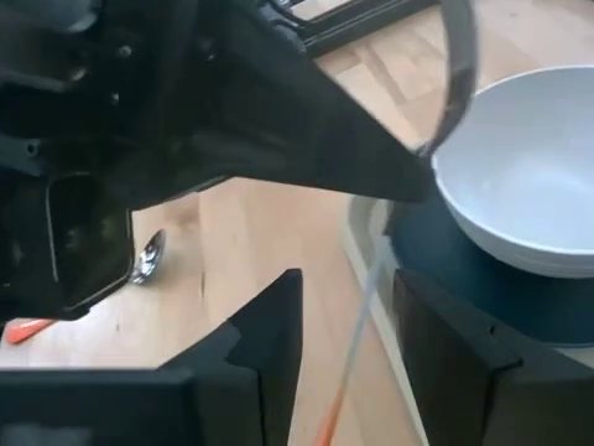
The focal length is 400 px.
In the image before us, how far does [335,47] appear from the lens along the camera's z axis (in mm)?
531

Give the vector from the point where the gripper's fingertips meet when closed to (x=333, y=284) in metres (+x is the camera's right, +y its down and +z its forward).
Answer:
(0.014, 0.031, 0.209)

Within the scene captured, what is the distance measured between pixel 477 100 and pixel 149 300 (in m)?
0.33

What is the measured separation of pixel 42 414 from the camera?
0.113 ft

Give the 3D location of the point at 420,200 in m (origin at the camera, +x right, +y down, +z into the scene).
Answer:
(0.038, -0.007, 0.121)

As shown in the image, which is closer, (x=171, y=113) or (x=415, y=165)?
(x=171, y=113)

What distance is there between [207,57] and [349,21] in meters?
0.49

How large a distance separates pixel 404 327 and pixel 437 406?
21 millimetres

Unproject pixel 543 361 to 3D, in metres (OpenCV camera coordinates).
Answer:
(0.038, 0.021, 0.059)

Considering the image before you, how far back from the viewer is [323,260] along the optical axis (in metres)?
0.34

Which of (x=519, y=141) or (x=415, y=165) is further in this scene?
(x=519, y=141)

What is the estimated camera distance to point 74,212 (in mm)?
125

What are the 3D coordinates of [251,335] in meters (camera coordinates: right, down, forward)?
(-0.007, 0.019, 0.067)

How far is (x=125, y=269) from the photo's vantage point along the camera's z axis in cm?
14.6

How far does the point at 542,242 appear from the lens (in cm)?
24.8

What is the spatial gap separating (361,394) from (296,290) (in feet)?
0.67

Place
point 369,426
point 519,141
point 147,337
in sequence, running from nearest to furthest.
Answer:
point 369,426 < point 519,141 < point 147,337

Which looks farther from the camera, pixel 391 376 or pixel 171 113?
pixel 391 376

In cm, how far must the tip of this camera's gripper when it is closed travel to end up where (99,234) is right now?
8.7

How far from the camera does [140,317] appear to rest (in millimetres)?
372

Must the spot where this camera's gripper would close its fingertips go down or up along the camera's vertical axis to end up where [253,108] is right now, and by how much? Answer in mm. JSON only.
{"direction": "up", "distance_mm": 49}

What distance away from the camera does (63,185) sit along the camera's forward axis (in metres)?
0.12

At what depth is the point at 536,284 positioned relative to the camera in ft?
0.81

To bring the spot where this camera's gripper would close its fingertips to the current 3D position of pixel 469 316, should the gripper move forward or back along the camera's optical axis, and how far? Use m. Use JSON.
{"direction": "back", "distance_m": 0.035}

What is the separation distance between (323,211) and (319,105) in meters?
0.26

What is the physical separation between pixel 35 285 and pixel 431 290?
11.1cm

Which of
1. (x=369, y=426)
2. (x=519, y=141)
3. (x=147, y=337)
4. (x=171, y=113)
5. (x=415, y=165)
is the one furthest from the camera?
(x=147, y=337)
